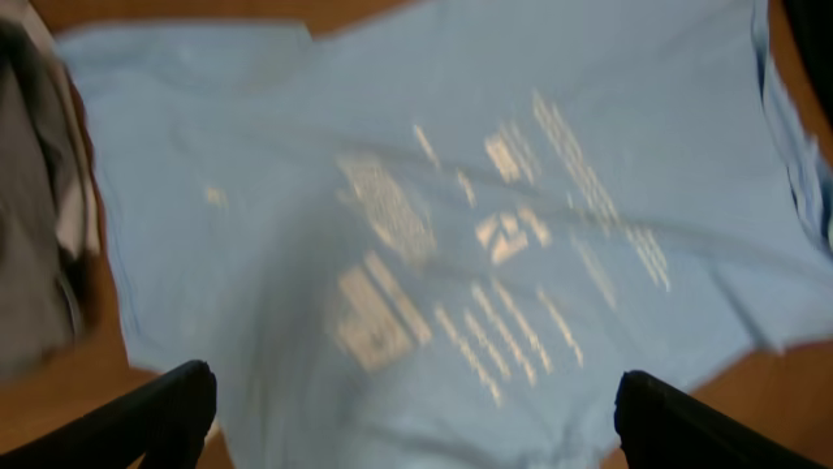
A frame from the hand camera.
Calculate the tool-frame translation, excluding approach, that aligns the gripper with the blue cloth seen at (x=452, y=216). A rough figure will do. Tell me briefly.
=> The gripper should go 0.03 metres right and 0.09 metres down.
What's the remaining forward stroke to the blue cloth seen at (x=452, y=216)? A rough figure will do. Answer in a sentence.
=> The approach depth from the fingertips to the blue cloth seen at (x=452, y=216) is about 0.31 metres.
